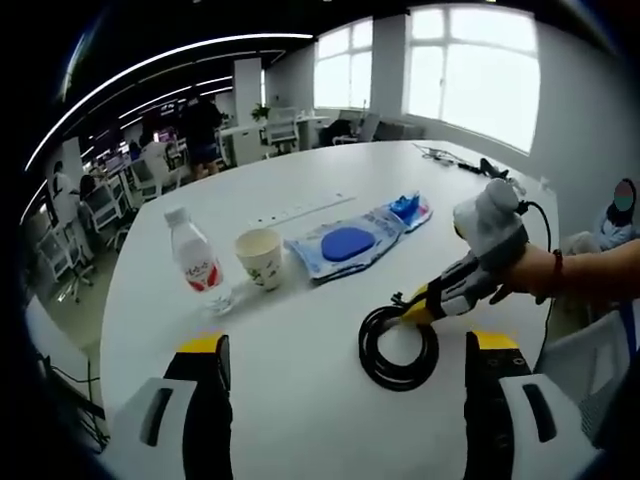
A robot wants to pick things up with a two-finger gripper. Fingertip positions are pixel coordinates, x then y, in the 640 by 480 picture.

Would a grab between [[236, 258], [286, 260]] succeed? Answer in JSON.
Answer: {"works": true}

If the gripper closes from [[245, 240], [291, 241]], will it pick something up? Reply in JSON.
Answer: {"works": false, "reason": "slips"}

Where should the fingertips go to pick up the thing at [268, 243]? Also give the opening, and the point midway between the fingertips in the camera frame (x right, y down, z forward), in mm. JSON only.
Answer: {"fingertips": [[233, 265], [288, 248]], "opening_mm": 90, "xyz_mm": [-123, 15, 307]}

